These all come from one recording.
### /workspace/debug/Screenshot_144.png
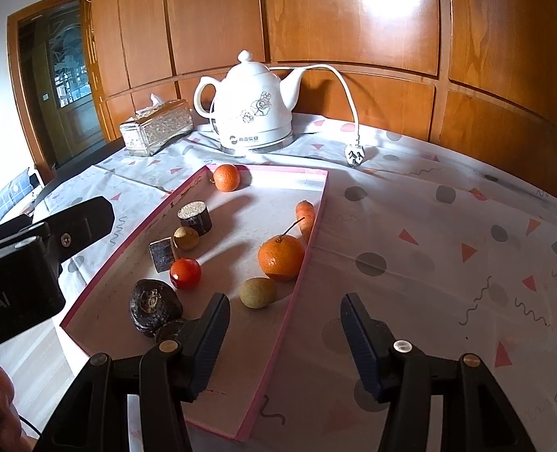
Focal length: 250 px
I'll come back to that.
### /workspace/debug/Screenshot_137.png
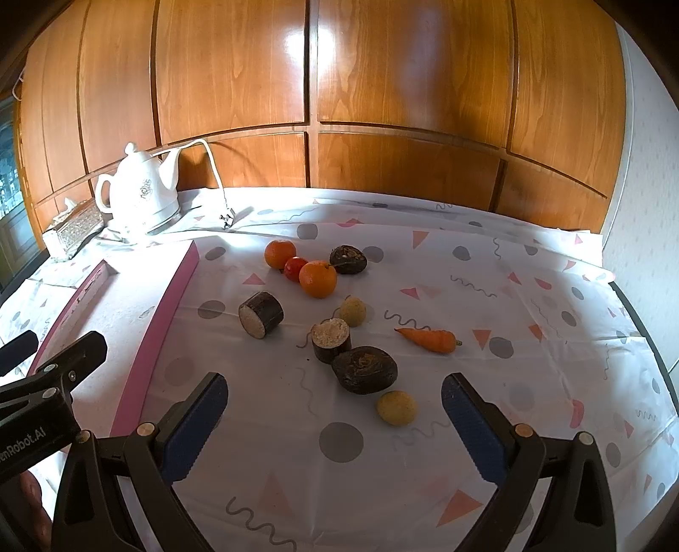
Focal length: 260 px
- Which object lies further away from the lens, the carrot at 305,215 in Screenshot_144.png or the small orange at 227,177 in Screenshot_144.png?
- the small orange
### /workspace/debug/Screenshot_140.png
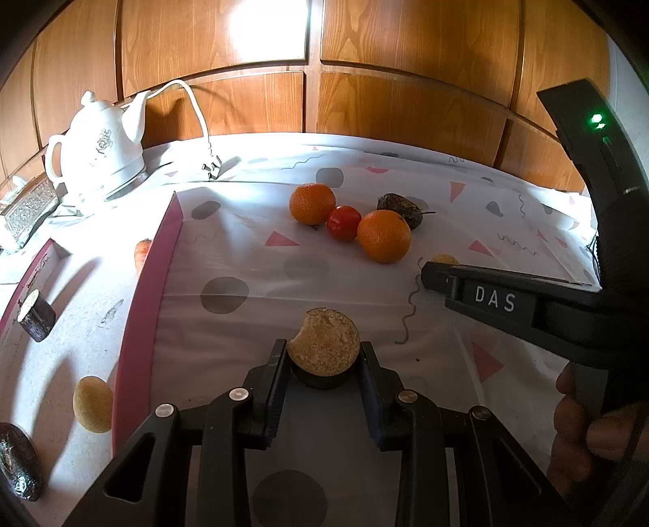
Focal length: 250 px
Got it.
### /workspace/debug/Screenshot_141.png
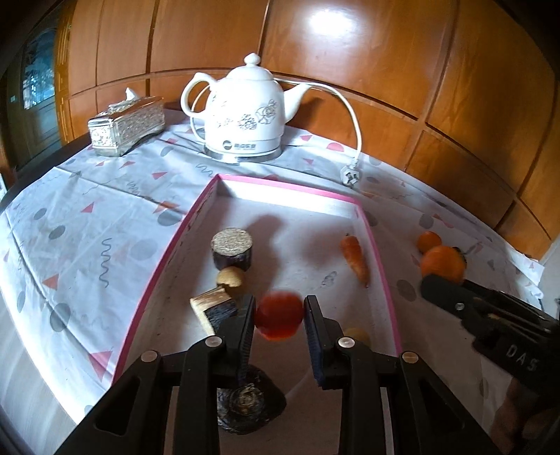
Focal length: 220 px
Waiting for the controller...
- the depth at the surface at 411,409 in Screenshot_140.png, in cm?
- 7.1 centimetres
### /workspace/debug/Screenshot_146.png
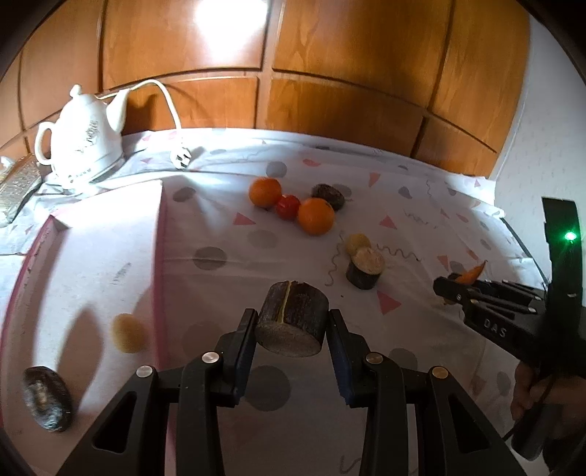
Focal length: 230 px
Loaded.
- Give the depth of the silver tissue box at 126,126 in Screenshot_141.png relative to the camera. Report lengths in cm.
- 31.1 centimetres
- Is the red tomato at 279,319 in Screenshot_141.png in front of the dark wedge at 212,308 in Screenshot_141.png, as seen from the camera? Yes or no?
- yes
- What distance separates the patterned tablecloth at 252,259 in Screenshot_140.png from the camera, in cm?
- 16.9 centimetres
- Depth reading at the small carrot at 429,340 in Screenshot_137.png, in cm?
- 22.2 centimetres
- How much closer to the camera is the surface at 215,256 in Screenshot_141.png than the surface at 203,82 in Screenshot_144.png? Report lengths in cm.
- 25.4 centimetres
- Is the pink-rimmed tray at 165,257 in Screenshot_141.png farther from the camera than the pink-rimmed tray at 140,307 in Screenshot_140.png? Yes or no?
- yes
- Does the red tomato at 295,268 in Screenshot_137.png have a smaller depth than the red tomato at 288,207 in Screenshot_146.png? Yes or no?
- no
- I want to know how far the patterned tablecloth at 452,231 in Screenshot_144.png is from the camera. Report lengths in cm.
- 25.2 centimetres
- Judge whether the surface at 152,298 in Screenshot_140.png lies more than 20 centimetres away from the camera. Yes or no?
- no
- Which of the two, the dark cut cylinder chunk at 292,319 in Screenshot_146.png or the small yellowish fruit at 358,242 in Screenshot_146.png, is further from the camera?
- the small yellowish fruit
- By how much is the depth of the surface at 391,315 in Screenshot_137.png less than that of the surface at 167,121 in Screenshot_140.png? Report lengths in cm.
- 5.6 centimetres
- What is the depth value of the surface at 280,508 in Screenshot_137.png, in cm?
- 11.9 centimetres
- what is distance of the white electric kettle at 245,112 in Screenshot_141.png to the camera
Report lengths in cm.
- 28.8 centimetres
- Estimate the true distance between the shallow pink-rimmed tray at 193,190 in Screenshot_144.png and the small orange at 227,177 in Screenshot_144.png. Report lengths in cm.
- 5.5 centimetres
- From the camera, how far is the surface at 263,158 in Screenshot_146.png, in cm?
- 35.3 centimetres
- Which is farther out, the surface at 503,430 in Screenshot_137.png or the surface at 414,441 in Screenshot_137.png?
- the surface at 414,441 in Screenshot_137.png
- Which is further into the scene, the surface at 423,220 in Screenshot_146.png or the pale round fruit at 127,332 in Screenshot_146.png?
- the surface at 423,220 in Screenshot_146.png
